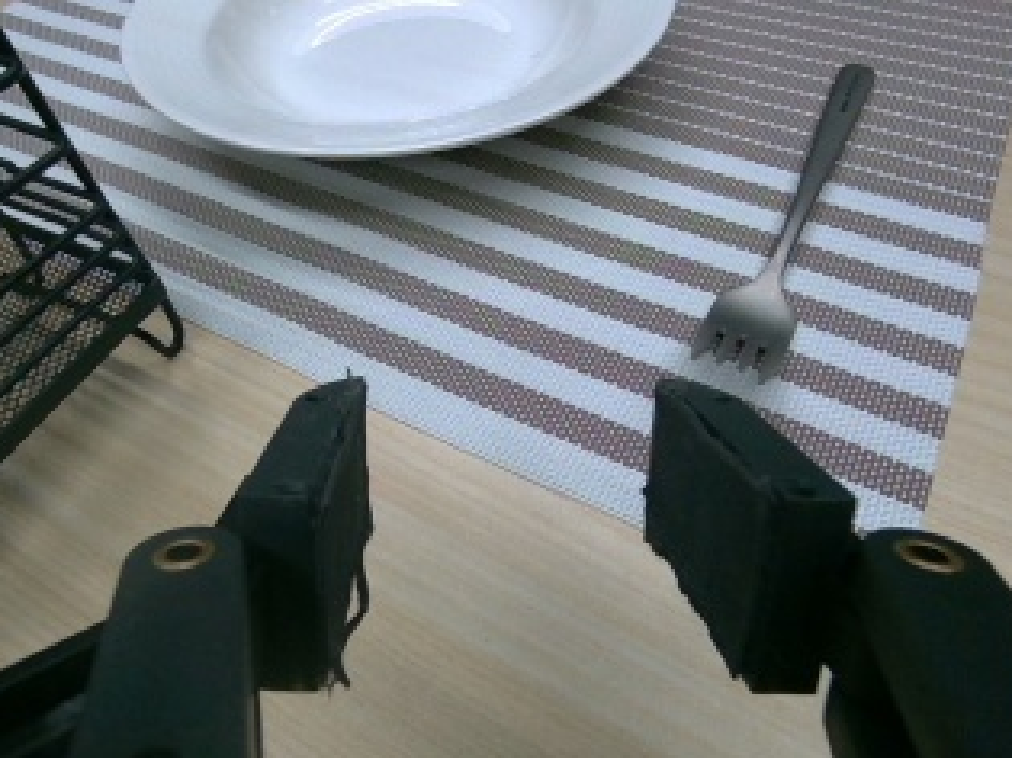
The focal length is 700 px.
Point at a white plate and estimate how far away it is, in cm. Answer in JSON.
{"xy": [316, 78], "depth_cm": 28.8}
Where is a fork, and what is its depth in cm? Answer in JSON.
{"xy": [746, 332], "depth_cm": 19.8}
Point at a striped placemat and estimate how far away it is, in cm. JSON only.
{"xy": [493, 274], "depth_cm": 22.3}
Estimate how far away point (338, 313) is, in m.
0.218
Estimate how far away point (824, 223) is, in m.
0.227
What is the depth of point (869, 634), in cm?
6.3
